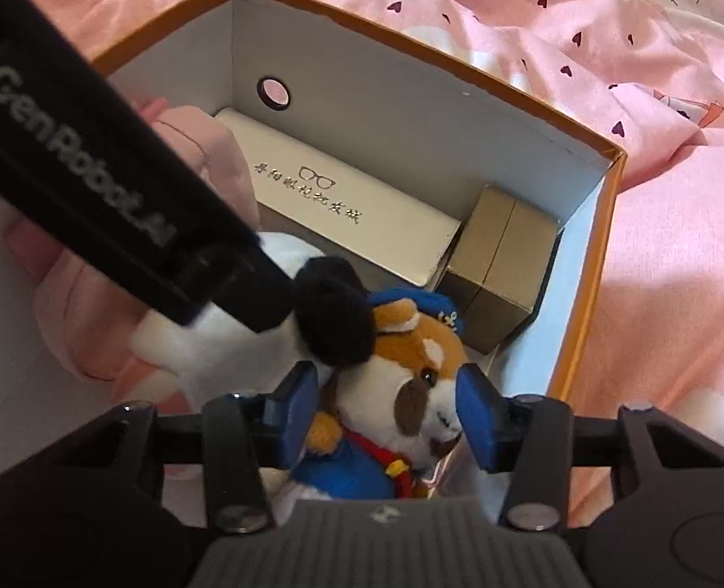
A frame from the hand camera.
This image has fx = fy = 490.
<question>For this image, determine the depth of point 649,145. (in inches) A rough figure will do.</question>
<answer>I'd say 12in.</answer>
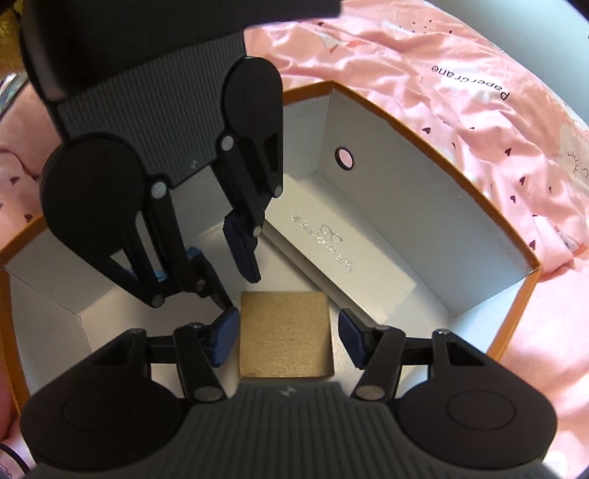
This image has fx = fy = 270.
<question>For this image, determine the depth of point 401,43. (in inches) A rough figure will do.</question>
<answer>I'd say 17in.</answer>
